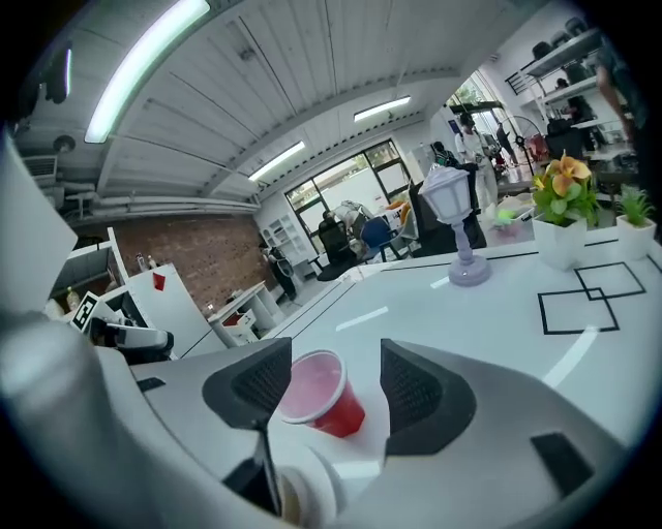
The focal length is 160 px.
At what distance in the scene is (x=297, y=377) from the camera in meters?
0.13

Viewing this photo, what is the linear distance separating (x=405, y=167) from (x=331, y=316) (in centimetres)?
489.2

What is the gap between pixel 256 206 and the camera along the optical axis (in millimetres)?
3824

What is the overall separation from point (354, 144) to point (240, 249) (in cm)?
388.7

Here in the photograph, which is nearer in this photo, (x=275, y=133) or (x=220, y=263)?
(x=275, y=133)

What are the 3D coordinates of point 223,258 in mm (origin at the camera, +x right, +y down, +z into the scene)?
(-2071, -114, 2678)

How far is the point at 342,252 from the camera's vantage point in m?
2.19

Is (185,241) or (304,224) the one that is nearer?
(185,241)

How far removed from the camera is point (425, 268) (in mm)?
325

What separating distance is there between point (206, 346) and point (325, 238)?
2023 mm

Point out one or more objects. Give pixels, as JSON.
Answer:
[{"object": "green plant", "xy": [633, 236]}]

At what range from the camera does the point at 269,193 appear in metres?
3.96

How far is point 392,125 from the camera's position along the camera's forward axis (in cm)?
321.2

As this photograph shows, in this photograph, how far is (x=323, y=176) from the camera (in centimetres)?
398.4

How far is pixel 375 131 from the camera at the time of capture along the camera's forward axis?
10.927 ft

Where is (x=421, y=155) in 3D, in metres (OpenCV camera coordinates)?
(2.223, -2.691, 3.060)

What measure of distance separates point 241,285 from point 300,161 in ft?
10.88

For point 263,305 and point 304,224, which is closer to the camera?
point 263,305
